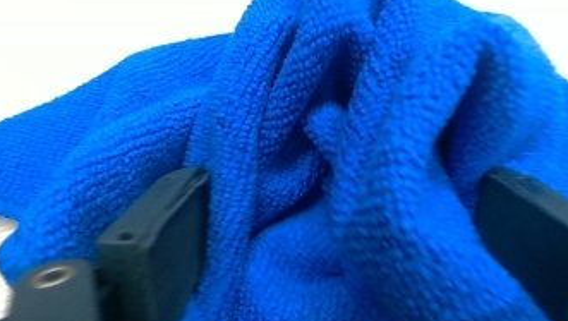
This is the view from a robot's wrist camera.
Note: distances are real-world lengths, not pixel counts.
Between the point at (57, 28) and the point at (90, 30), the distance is 13 millimetres.
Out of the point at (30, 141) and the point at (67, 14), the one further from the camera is the point at (67, 14).
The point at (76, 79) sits 142 millimetres from the camera.
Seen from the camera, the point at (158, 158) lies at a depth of 94 millimetres.
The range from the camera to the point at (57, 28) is 154 millimetres.
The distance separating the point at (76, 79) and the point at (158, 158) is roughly 73 millimetres.
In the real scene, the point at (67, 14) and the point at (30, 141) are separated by 74 millimetres, point to point.
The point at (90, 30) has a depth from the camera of 153 millimetres.
